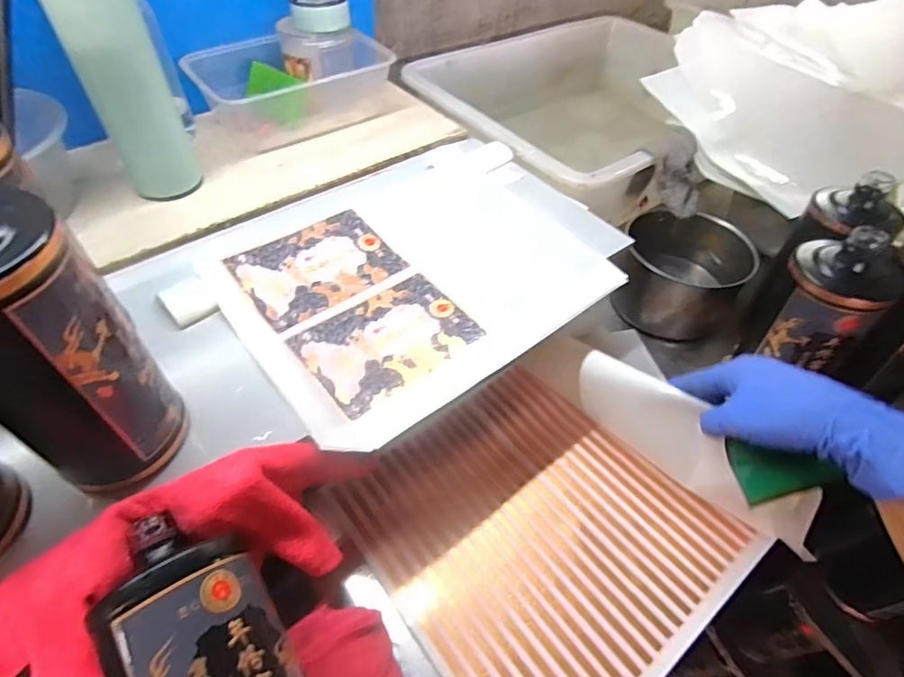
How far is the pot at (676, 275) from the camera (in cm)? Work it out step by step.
Edge pixels: (621, 268), (759, 268)
Real size: about 16.0 cm
Size in the image = 759 - 621 = 138 px
Focal length: about 510 px
Depth = focal length * real size / size in the image = 510 * 16.0 / 138 = 59.1 cm
